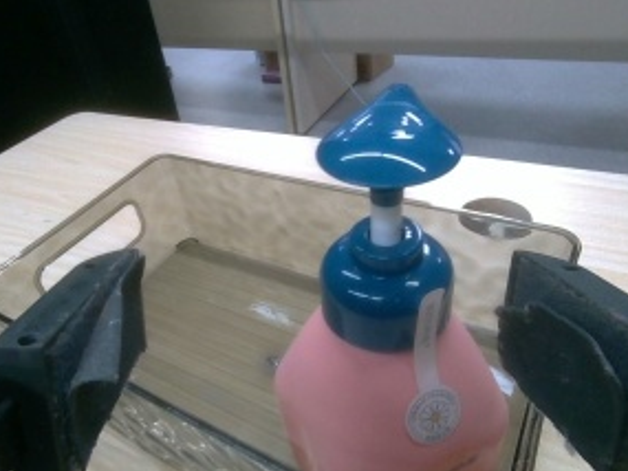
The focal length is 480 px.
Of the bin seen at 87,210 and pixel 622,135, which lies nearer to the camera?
the bin seen at 87,210
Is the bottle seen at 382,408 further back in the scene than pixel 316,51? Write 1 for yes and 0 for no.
0
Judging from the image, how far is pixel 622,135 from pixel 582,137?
0.4 ft
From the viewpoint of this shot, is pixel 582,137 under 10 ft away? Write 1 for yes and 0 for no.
1
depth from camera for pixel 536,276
0.3 ft
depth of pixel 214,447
0.6 ft
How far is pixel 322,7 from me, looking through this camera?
5.2 ft
